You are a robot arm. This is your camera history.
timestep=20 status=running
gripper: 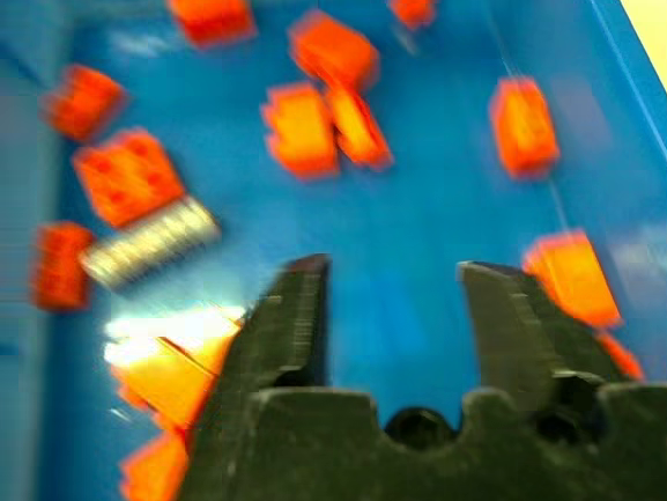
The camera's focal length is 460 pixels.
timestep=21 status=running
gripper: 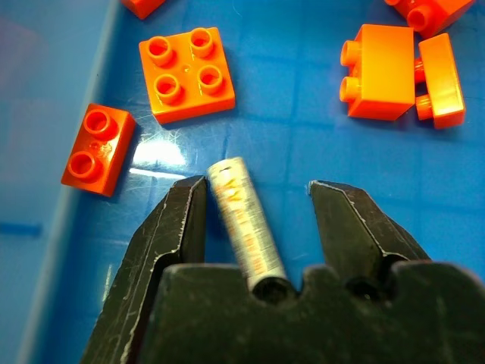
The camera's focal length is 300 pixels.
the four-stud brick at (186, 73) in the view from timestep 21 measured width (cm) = 3.1
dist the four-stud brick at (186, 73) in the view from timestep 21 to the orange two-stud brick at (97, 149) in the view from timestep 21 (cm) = 4.2
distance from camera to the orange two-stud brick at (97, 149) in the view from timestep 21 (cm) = 10.3
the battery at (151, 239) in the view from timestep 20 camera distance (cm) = 18.0
